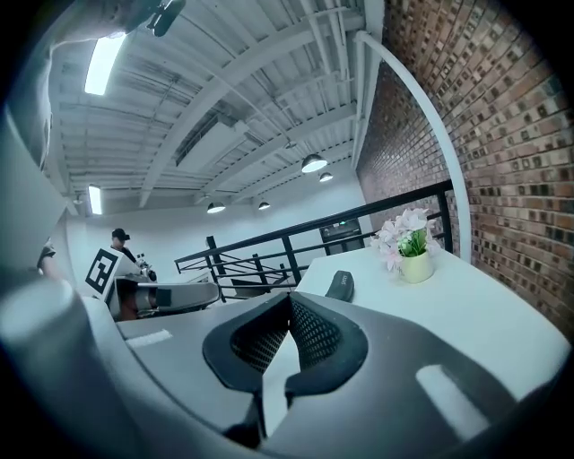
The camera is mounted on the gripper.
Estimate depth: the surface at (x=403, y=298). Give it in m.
Somewhere near 0.253 m.
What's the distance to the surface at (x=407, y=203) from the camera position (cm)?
It's about 162.9 cm away.
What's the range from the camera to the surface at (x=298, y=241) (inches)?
253.3 in from the camera.
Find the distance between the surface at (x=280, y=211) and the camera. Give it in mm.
Close to 6315 mm.
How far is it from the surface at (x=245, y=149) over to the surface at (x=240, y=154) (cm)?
It's about 23.3 cm.
